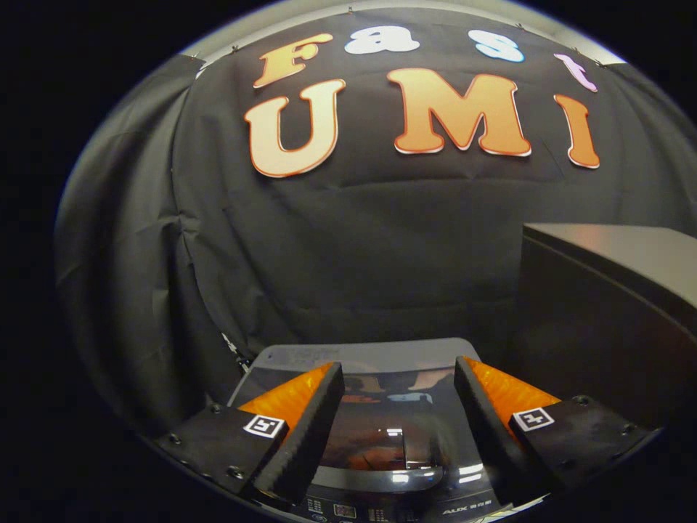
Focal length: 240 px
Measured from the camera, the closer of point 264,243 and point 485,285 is point 485,285.
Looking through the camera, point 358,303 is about 677 millimeters away.
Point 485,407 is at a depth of 73 millimeters.
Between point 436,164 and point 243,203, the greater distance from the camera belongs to point 243,203.
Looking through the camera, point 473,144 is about 453 millimeters away.
